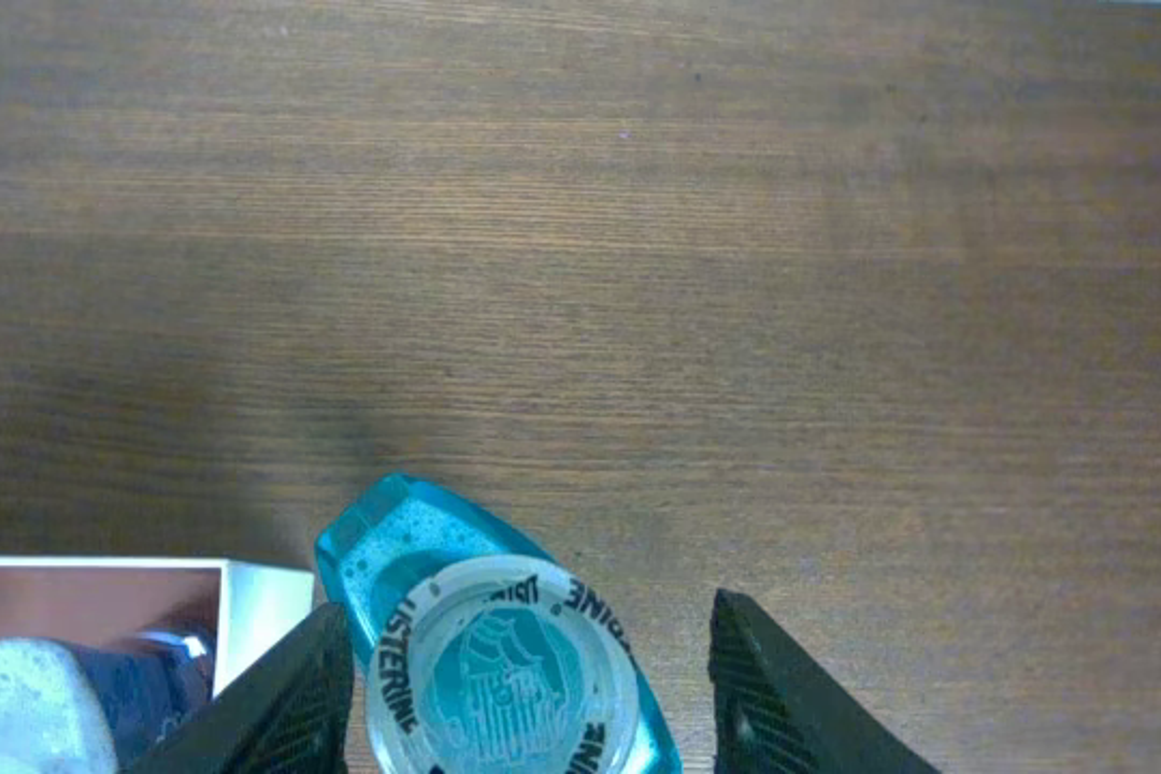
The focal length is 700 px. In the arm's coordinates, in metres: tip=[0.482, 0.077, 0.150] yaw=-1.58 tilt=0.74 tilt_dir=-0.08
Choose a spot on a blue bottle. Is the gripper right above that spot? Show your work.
Blue bottle: at (437, 652)
Going straight down, the gripper lands at: (504, 641)
Offset right in the image ≈ -0.009 m
Offset up in the image ≈ -0.001 m
Image right, in the arm's axes = (cos(yaw), sin(yaw)) = (cos(-1.58), sin(-1.58)) = (-0.009, -1.000)
Image up, in the arm's axes = (-sin(yaw), cos(yaw)) = (1.000, -0.009)
Move = offset right × image right + offset up × image up = -0.009 × (-0.009, -1.000) + (-0.001) × (1.000, -0.009) = (-0.001, 0.009) m
New position = tip + move = (0.482, 0.077) + (-0.001, 0.009) = (0.481, 0.086) m
Length of the move = √((-0.001)² + 0.009²) = 0.009 m
Lined up (within 0.02 m)? 0.009 < 0.02, so yes
